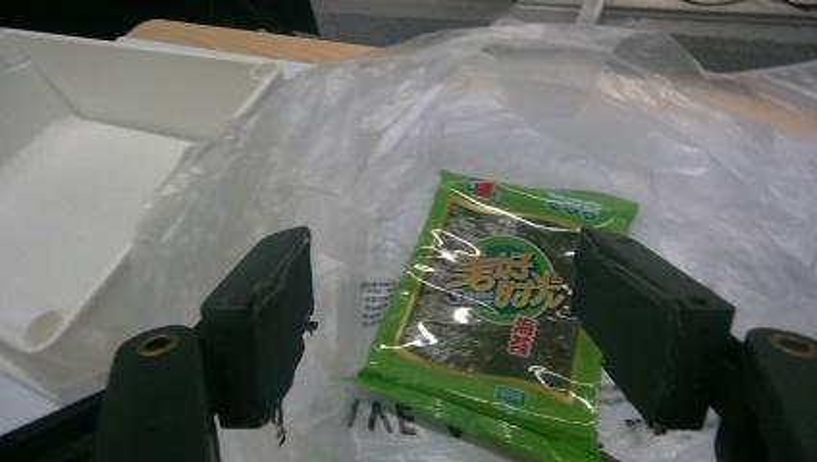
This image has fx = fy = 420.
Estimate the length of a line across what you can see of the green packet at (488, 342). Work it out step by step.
Physical size ≈ 13.2 cm
Edges: (475, 433), (513, 185)
Size in the image = √((513 − 475)² + (433 − 185)²) = 251 px
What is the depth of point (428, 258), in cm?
22.7
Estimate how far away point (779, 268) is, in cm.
20.4
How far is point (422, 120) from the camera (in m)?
0.29
